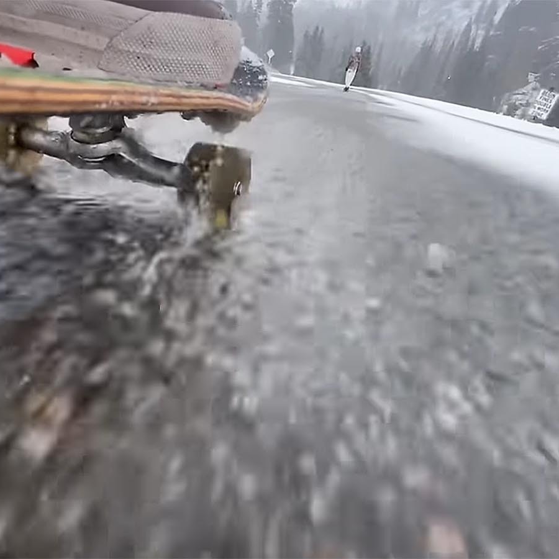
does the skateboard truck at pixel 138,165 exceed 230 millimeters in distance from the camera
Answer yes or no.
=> yes
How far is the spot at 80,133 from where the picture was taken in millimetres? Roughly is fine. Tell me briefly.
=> Close to 408 millimeters.
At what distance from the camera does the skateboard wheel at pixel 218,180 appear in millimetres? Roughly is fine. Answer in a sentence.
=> The depth is 410 millimeters.
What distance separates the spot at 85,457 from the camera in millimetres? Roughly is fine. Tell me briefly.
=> Around 218 millimeters.
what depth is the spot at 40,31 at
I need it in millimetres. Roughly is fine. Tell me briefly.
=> Roughly 282 millimeters from the viewpoint.
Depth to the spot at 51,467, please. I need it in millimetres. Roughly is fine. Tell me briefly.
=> Depth: 213 millimeters.
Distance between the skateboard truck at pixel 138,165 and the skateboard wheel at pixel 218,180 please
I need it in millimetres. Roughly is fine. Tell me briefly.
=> roughly 54 millimeters
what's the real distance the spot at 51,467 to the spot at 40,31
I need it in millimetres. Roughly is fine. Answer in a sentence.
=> I get 195 millimeters.
